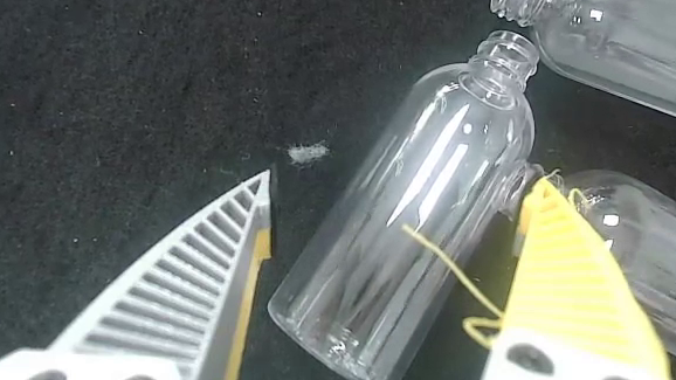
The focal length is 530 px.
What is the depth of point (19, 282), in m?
0.162
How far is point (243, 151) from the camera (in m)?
0.178
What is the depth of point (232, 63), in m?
0.184
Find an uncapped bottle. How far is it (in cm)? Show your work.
Pixel: (441, 132)
Endpoints: (322, 361), (528, 41)
Span in pixels = √((528 − 322)² + (361 − 41)²) = 381 px
True span ≈ 11.0 cm
Distance = focal length × true span / span in pixels = 530 × 11.0 / 381 = 15.3 cm
